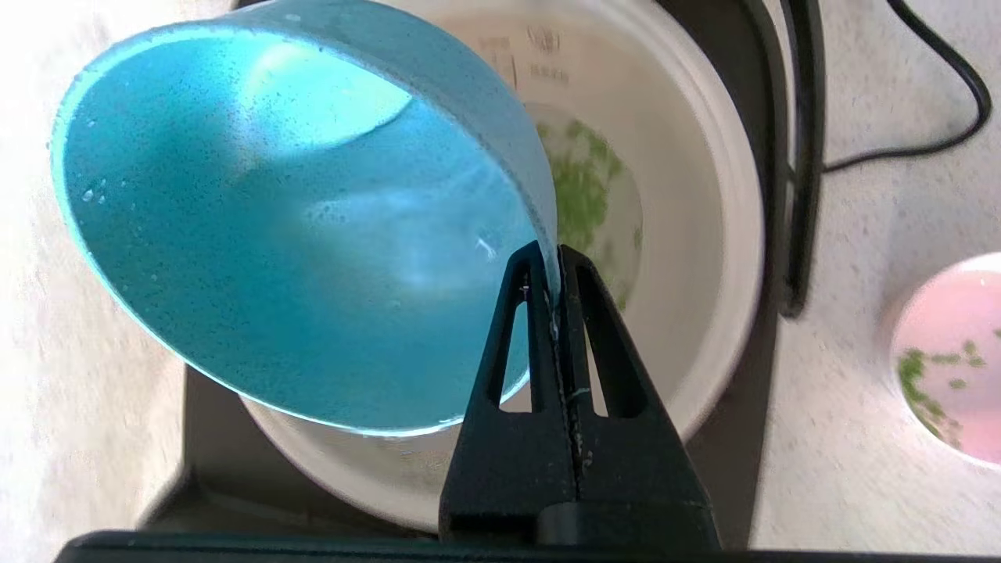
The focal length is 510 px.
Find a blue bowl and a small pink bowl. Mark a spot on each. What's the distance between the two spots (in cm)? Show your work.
Blue bowl: at (290, 227), depth ≈ 15.1 cm
Small pink bowl: at (951, 360), depth ≈ 30.5 cm
Difference in the image plane ≈ 34.2 cm
Depth difference = 30.5 − 15.1 = 15.4 cm
Total distance = √(difference in the image plane² + depth difference²) = √(34.2² + 15.4²) = 37.5 cm
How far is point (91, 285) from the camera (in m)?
0.443
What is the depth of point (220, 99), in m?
0.122
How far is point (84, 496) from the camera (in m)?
0.453
